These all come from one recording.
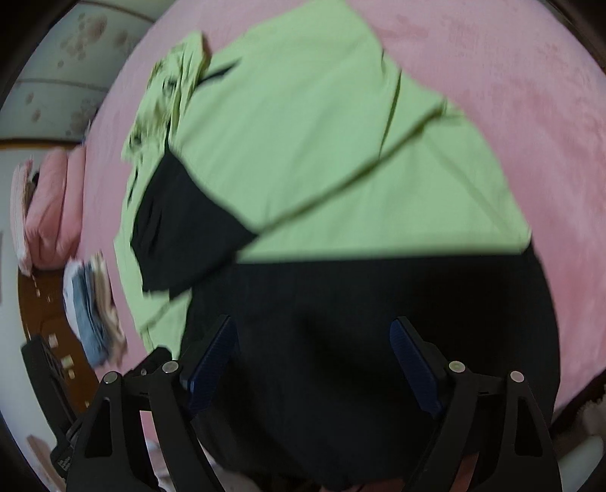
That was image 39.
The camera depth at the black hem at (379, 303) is sixteen centimetres.
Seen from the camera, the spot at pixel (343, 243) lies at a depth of eighteen centimetres.
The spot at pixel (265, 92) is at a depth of twenty-one centimetres.
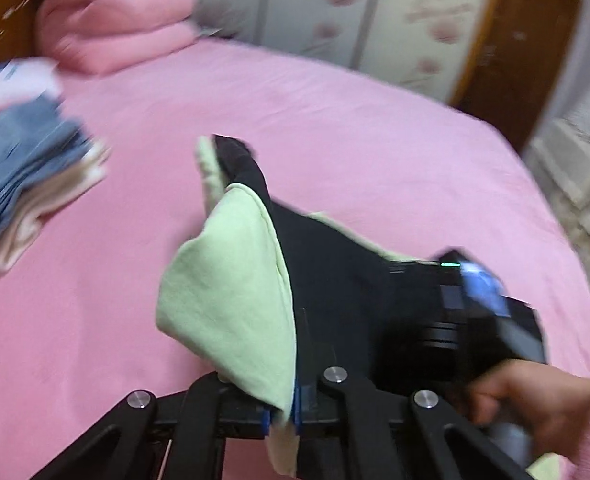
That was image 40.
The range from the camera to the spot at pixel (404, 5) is one hundred seventy-four centimetres.
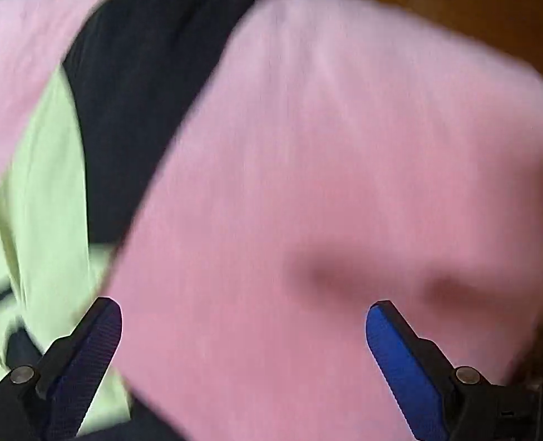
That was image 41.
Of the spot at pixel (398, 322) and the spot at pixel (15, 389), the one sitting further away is the spot at pixel (398, 322).
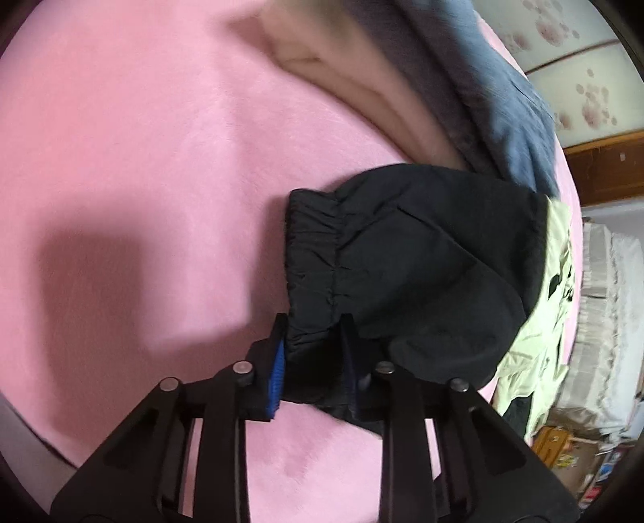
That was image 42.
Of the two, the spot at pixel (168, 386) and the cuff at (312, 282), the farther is the cuff at (312, 282).
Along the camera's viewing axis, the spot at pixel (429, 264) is twelve centimetres out.
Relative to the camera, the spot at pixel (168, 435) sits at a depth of five centimetres.
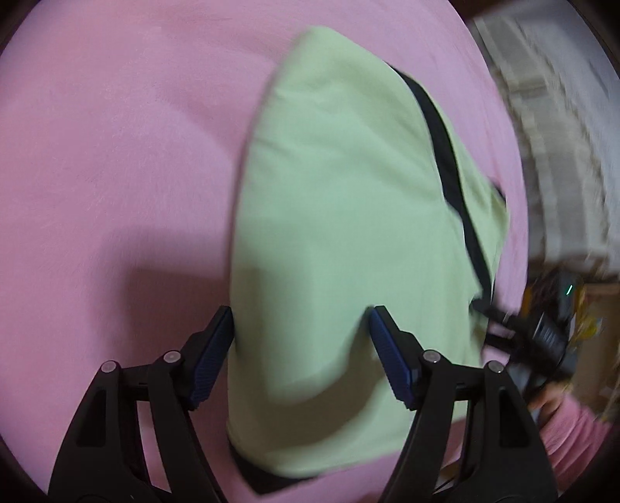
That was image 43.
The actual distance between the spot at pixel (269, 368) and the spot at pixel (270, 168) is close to ten centimetres.
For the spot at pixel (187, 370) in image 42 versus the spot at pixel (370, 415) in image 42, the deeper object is the spot at pixel (187, 370) in image 42.
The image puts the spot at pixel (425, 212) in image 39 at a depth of fifteen centimetres.
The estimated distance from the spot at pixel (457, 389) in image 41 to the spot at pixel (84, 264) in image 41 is twenty-seven centimetres.
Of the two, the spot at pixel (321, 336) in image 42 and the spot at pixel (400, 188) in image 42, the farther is the spot at pixel (400, 188) in image 42.
